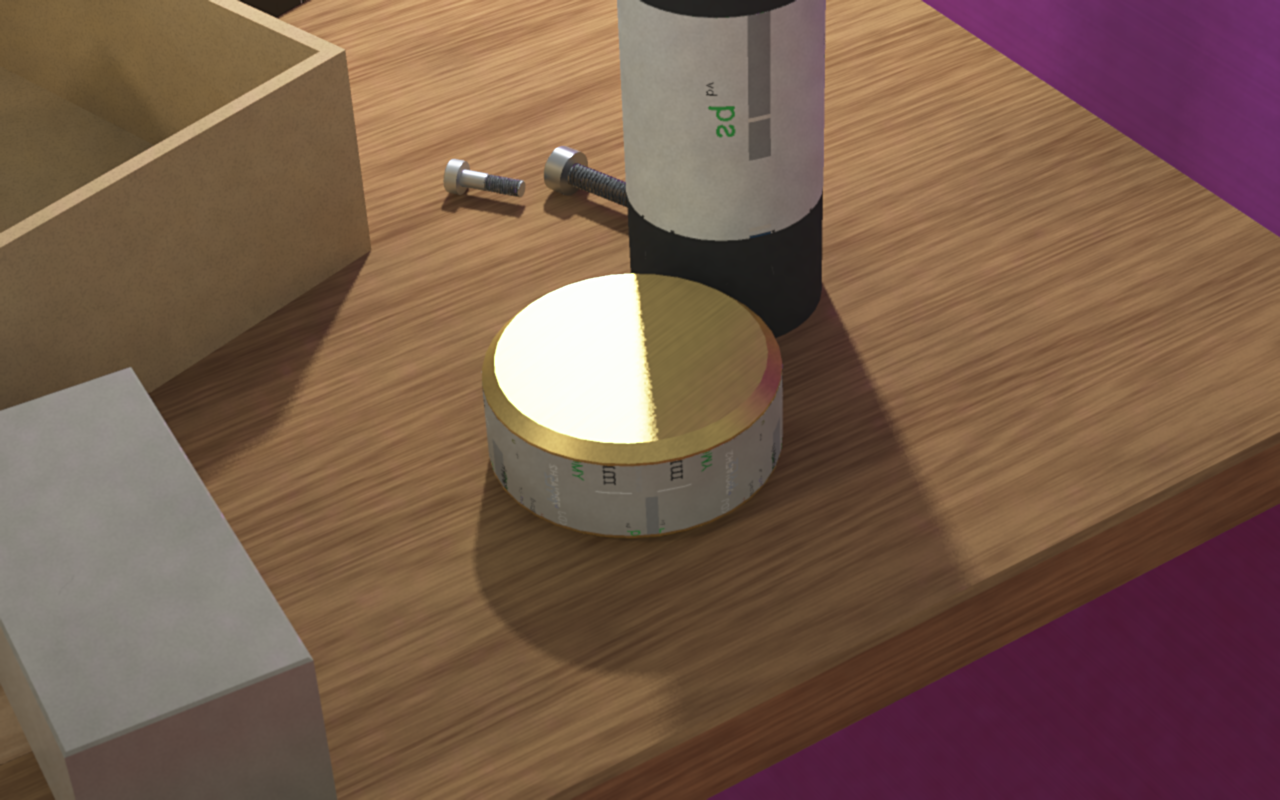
* **further back: the spot at pixel (718, 73) or the spot at pixel (255, 3):** spot at pixel (255, 3)
* **depth to the spot at pixel (648, 507) (millimetres):** 667
* **nearer item, the bolt @ (486, 182) vs the can @ (633, 406):** can
* **direct distance the spot at pixel (38, 707)–the bolt @ (486, 182) (millimetres):** 291
